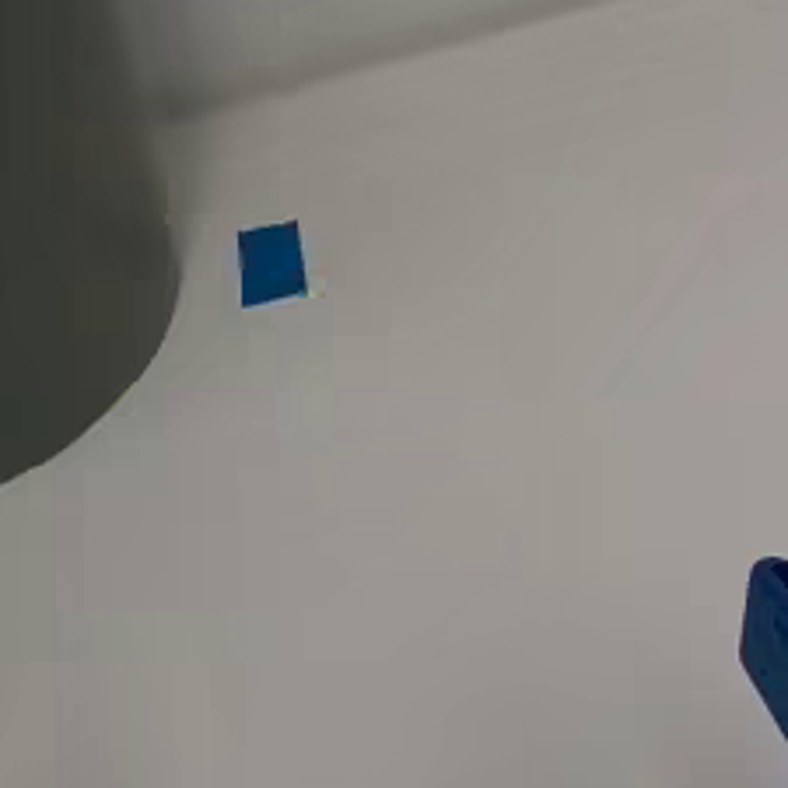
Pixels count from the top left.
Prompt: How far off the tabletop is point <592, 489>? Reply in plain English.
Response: Its height is 0 inches.

